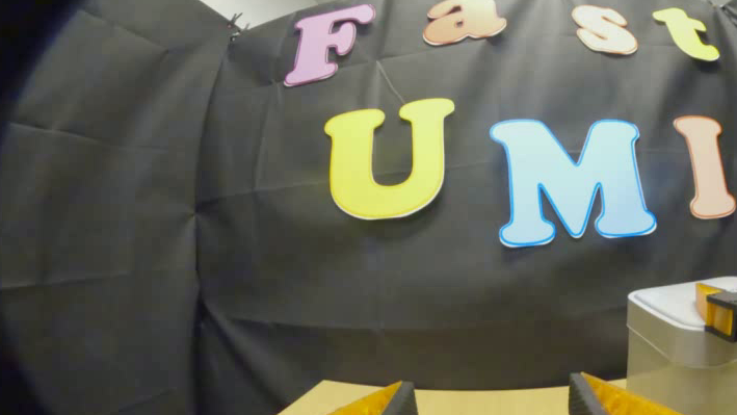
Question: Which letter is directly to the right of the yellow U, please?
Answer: The blue M.

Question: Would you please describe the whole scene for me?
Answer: Colourful letters spelling "Fast UMI" are attached to a dark, creased cloth backdrop. Below it is a light wood-coloured surface, with a pale, box-like container at the right. Orange and black gripper fingertips show along the bottom edge.

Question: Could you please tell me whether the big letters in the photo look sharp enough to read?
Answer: Yes, they are clearly readable.

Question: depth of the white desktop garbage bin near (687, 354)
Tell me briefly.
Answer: The white desktop garbage bin near (687, 354) has a depth from the camera of 178 millimeters.

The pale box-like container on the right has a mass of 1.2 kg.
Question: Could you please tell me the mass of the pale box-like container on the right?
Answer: The container has a mass of 1.2 kg.

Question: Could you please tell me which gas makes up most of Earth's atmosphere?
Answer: Nitrogen.

